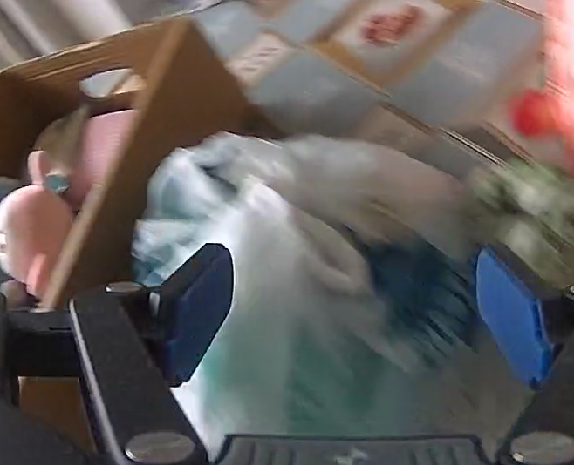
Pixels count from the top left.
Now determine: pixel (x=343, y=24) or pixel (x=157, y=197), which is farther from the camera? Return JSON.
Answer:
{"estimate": "pixel (x=343, y=24)"}
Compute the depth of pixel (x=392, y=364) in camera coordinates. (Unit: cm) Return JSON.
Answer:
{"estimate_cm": 36.8}
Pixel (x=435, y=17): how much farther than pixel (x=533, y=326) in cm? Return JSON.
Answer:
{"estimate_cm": 47.5}
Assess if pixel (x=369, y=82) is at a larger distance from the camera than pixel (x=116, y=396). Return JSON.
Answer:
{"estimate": true}
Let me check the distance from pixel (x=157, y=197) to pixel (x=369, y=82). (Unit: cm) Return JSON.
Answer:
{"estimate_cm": 23.3}
